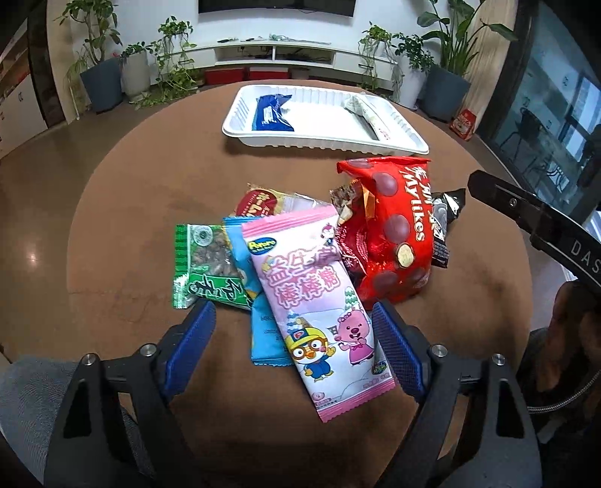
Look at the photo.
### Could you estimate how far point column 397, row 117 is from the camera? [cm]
Around 34.1 centimeters.

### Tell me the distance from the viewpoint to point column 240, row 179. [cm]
Close to 25.4 centimeters.

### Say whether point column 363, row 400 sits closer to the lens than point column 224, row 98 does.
yes

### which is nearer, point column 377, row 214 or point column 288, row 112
point column 377, row 214

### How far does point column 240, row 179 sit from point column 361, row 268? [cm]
I get 17.7 centimeters.

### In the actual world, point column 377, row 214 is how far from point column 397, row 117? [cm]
31.5 centimeters

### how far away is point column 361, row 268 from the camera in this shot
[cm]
Looks like 14.1 centimeters.

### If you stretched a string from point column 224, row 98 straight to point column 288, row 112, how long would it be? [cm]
They're about 17.1 centimeters apart.

